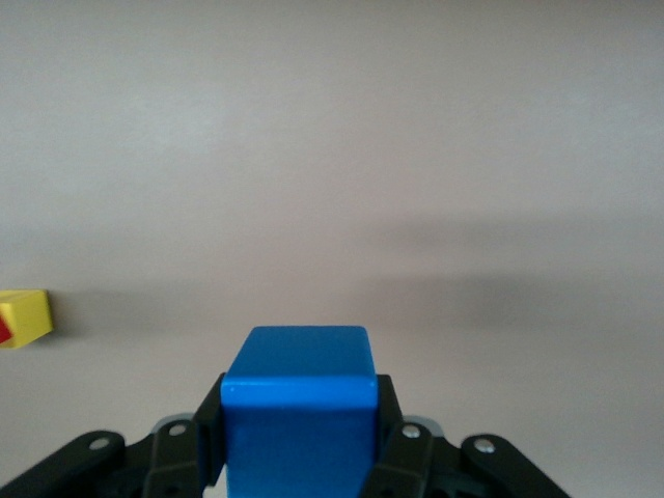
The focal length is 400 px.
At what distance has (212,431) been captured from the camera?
12.1 centimetres

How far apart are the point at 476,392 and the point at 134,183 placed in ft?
1.43

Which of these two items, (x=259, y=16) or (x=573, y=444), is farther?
(x=573, y=444)

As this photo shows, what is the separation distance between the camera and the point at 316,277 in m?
0.43

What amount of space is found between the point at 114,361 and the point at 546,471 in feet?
1.71

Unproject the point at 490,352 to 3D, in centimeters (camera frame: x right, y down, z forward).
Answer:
(17.2, 11.2, 44.1)

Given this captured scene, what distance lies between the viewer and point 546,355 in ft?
1.45

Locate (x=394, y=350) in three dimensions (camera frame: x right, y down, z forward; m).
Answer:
(0.066, 0.110, 0.444)

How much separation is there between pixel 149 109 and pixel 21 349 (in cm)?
31.5

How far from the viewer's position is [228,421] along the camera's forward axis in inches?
5.08

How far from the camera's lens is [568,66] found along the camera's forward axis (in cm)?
37.8

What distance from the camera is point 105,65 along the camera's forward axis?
39.0 cm

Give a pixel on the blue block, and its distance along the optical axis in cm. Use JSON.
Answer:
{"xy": [298, 410], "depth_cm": 12.7}

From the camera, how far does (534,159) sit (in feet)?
1.30

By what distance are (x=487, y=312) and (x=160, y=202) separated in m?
0.37

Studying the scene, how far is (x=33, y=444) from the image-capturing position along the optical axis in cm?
48.3

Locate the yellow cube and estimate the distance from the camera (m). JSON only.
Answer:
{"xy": [26, 316], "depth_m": 0.416}

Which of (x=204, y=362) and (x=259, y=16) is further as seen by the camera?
(x=204, y=362)

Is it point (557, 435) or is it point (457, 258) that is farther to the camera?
point (557, 435)
